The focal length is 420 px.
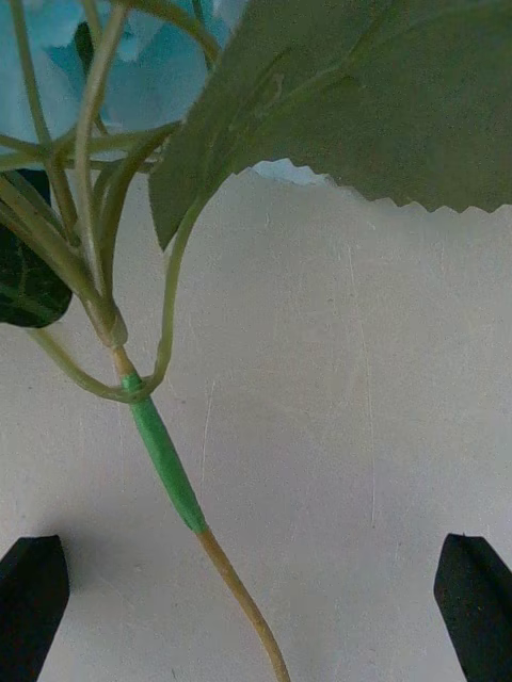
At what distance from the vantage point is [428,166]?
105 mm

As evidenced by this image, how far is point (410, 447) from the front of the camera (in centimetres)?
11.3

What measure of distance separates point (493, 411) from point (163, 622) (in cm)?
10.5

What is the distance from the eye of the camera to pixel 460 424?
0.377 feet

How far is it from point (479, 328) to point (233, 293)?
0.068m

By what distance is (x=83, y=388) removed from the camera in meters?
0.100

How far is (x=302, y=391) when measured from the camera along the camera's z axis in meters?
0.108

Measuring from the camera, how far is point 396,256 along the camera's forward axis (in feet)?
0.356

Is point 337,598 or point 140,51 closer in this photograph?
point 140,51

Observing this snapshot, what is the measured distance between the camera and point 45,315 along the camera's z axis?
0.098 m

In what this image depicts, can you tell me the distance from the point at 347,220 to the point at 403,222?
1.5cm

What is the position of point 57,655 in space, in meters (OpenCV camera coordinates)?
(-0.050, 0.080, 0.105)

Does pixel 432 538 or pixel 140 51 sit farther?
pixel 432 538

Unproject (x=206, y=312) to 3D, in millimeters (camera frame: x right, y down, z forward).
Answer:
(-12, -7, 103)

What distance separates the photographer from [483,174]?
0.348ft

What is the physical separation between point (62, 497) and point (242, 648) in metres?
0.063

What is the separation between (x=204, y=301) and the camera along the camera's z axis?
4.04 inches

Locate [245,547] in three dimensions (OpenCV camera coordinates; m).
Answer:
(-0.002, 0.054, 0.109)

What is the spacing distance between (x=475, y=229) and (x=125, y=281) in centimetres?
9.2
